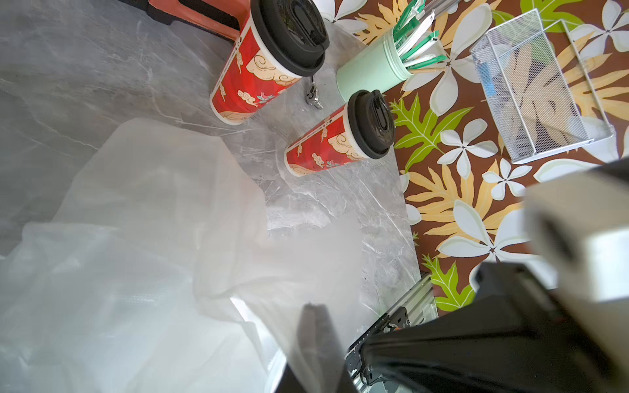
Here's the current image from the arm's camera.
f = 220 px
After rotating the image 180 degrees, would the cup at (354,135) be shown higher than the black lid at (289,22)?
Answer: Yes
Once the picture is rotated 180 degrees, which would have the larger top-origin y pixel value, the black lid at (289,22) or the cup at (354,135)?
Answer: The black lid
